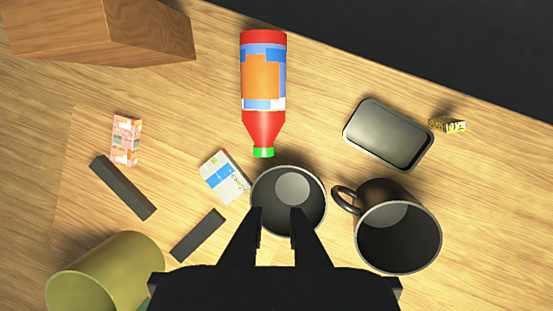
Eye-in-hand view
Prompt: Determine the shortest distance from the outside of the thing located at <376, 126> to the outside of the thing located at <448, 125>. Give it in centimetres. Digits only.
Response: 0.4

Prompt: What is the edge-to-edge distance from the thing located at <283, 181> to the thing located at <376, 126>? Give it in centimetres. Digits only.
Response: 6.0

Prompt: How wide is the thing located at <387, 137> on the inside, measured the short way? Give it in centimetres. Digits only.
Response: 5.9

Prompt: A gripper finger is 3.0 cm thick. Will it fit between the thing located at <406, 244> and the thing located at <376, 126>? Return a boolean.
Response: False

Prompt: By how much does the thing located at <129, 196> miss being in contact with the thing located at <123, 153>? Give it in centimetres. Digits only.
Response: 1.4

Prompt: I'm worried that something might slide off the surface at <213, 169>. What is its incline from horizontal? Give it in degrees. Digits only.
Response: 0

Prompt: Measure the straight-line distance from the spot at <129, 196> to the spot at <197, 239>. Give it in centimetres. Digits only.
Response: 13.7

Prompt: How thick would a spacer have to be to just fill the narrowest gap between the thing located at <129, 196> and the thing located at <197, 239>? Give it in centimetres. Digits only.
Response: 6.8

